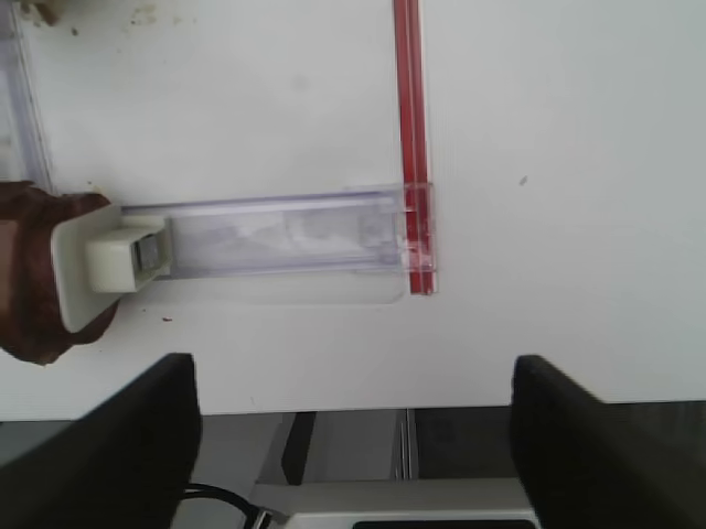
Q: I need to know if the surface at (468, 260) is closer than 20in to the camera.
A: Yes.
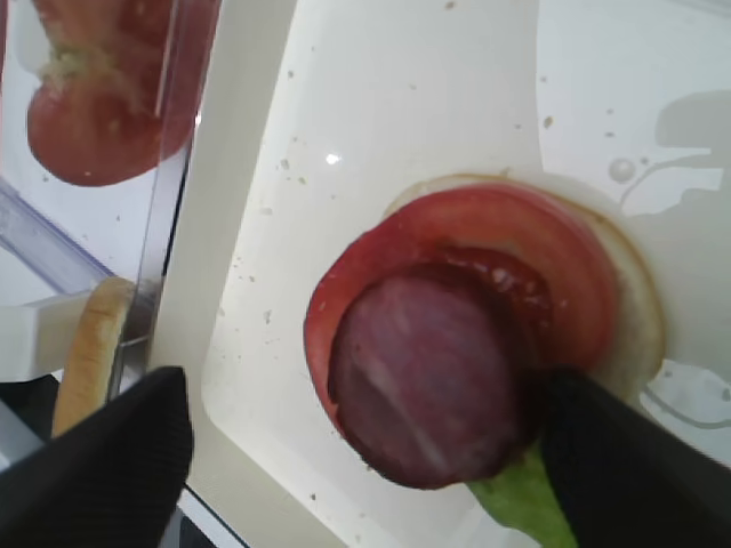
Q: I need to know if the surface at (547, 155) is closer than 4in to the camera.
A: No.
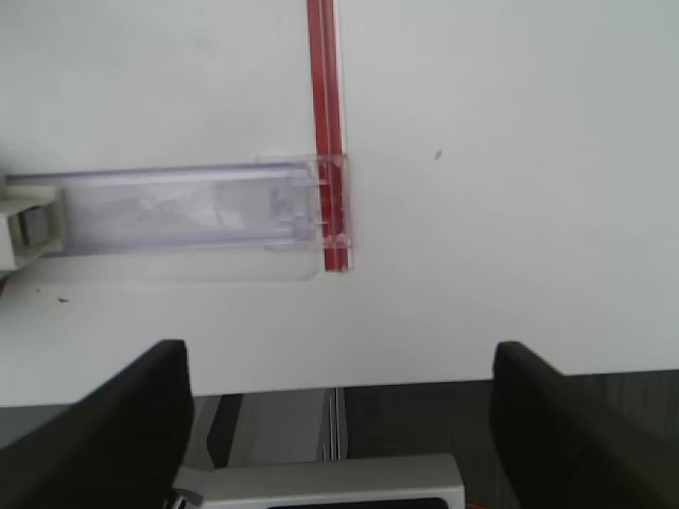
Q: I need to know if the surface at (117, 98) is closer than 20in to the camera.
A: Yes.
